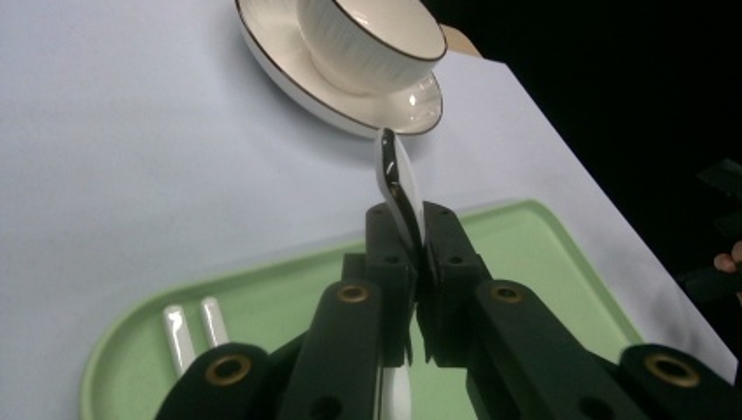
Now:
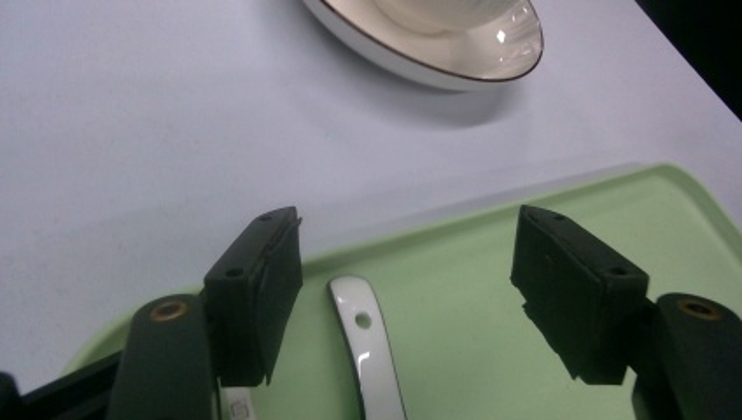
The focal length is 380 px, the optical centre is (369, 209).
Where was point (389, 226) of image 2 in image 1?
[329, 242]
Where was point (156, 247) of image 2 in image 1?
[149, 255]
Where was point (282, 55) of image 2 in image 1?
[241, 105]
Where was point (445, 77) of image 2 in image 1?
[370, 130]
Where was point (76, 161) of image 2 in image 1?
[78, 186]
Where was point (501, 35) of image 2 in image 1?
[412, 100]
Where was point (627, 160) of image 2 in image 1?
[505, 196]
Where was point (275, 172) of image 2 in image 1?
[240, 199]
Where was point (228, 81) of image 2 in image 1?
[199, 124]
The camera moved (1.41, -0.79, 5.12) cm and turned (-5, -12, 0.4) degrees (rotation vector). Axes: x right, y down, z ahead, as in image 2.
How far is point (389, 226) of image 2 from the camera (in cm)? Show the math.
Same point in image 1: (329, 242)
Lens distortion: small
With the camera's turn undone = (329, 242) rotated by (5, 12, -0.4) degrees = (409, 209)
Parallax in x = 409 - 389 = 20 px
Pixels from centre = 409 - 369 = 40 px
Depth = (focal length * move right - pixels from centre * move ahead) / parallax = (380 * 1.41 - 40 * 5.12) / 20 = (535.8 - 204.8) / 20 = 331 / 20 = 16.6 cm
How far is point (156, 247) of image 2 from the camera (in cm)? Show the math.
Same point in image 1: (149, 255)
Lens distortion: small
With the camera's turn undone = (149, 255) rotated by (5, 12, -0.4) degrees = (246, 220)
Parallax in x = 246 - 156 = 90 px
Pixels from centre = 246 - 369 = -123 px
Depth = (focal length * move right - pixels from centre * move ahead) / parallax = (380 * 1.41 - (-123) * 5.12) / 90 = (535.8 - (-629.76)) / 90 = 1165.56 / 90 = 13.0 cm
